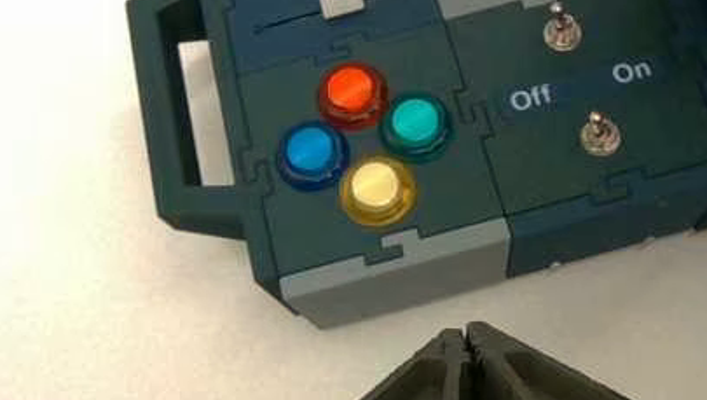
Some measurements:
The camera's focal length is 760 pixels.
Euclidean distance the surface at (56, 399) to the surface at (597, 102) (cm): 30.6
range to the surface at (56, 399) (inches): 15.7
